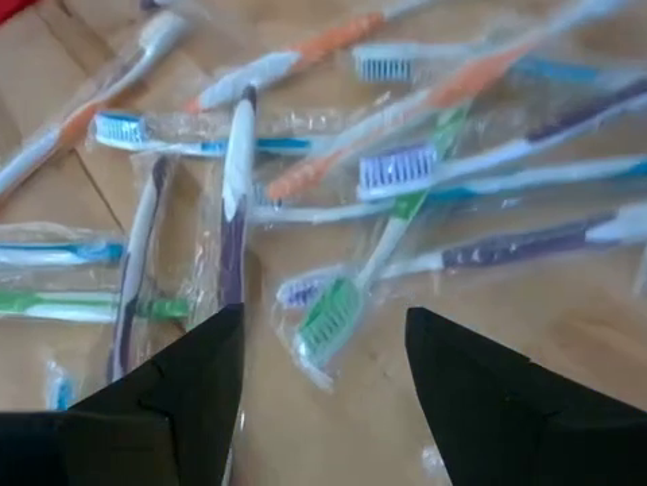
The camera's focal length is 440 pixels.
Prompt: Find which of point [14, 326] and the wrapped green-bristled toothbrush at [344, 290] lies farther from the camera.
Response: point [14, 326]

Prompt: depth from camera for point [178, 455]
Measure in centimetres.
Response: 6.0 cm

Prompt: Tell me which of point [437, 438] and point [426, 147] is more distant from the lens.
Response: point [426, 147]

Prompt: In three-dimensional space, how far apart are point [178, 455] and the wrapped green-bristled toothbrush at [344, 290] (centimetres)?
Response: 10.2 cm

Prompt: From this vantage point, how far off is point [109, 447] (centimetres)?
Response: 4.2 cm

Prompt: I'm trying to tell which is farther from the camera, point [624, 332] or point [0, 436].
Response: point [624, 332]

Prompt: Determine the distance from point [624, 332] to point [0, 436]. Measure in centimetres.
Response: 17.4 cm

